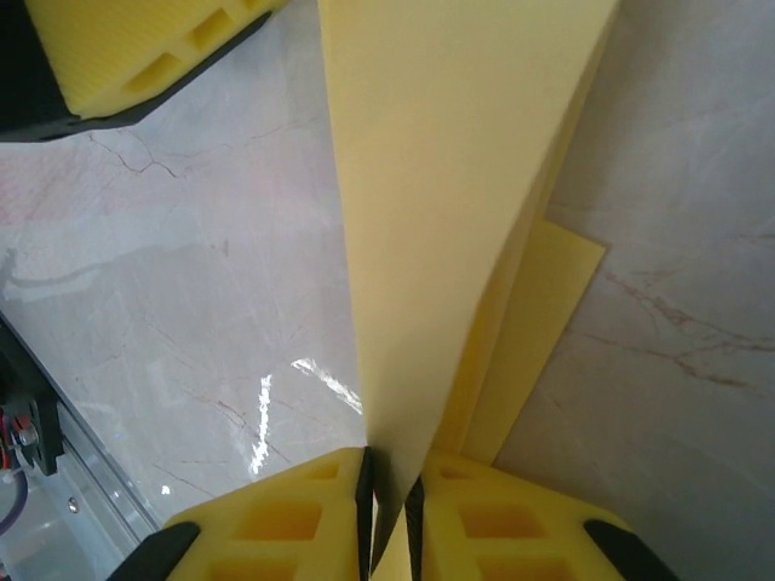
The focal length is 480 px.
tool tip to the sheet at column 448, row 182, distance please My estimate: 56 mm.
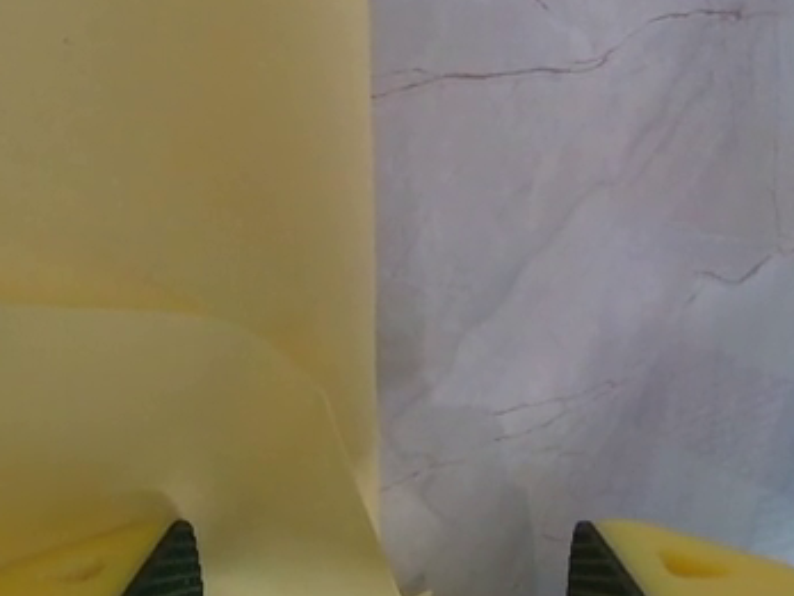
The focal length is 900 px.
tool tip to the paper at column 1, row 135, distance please My estimate: 57 mm.
